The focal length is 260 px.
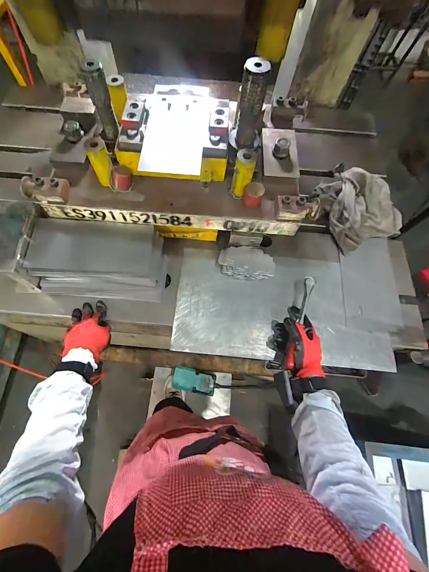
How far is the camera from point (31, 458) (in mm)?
323

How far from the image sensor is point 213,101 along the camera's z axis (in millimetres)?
574

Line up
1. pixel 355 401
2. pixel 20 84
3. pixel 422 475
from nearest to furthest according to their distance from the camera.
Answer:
pixel 20 84, pixel 422 475, pixel 355 401

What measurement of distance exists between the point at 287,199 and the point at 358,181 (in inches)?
12.70

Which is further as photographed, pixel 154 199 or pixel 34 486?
pixel 154 199

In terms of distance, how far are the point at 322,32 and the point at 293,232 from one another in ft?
1.973

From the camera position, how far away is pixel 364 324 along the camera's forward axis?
2.128 ft

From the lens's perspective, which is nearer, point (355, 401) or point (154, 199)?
point (154, 199)

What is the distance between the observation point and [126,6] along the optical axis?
12.66 inches

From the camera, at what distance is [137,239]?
1.932 feet

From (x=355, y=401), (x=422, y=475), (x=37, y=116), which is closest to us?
(x=37, y=116)

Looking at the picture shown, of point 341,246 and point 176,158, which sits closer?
point 176,158

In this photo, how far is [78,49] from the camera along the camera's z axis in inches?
30.06

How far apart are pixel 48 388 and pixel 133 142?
47.9cm

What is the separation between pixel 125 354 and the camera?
1305 mm

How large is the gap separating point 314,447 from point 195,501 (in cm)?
26.4

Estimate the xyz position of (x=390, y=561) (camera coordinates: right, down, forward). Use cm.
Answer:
(11.7, 18.5, 19.0)

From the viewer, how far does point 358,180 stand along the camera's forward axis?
28.73 inches

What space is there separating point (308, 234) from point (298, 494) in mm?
592

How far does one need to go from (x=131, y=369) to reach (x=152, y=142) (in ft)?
3.676

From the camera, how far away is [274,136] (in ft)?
2.080

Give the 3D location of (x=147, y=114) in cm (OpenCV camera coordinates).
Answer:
(-14.4, -36.4, 54.2)

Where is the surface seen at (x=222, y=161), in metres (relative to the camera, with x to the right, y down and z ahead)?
(0.017, -0.268, 0.560)
